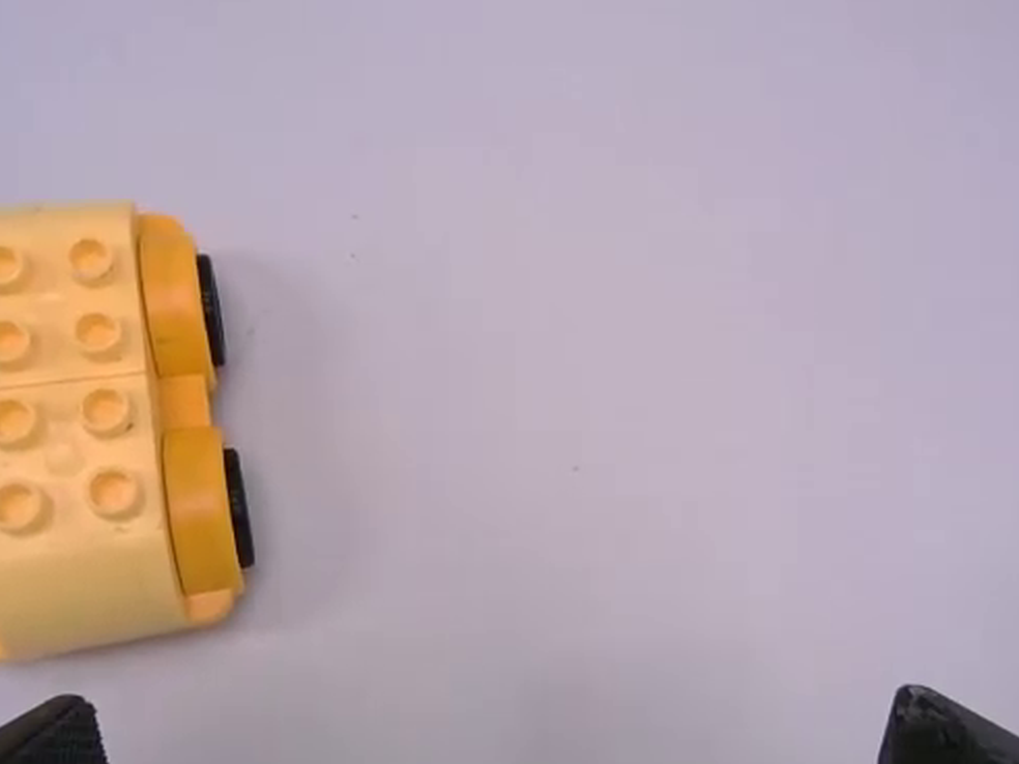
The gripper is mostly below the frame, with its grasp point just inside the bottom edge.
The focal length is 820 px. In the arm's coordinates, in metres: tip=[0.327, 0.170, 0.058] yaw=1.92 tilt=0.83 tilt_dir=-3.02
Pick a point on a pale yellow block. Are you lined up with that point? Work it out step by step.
Pale yellow block: pixel (75, 555)
Where the gripper would land, going straight down: (391, 736)
Gap right in the picture ≈ -0.063 m
Gap up in the picture ≈ 0.031 m
Picture right, in the arm's axes = (cos(yaw), sin(yaw)) = (cos(1.92), sin(1.92)) = (-0.342, 0.940)
Picture up, in the arm's axes = (-sin(yaw), cos(yaw)) = (-0.940, -0.342)
Move = gap right × picture right + gap up × picture up = -0.063 × (-0.342, 0.940) + 0.031 × (-0.940, -0.342) = (-0.008, -0.070) m
Goal = tip + move = (0.327, 0.170) + (-0.008, -0.070) = (0.319, 0.100) m
Distance to move = √((-0.008)² + (-0.070)²) = 0.070 m
Lined up (within 0.02 m)? 0.070 ≥ 0.02, so no
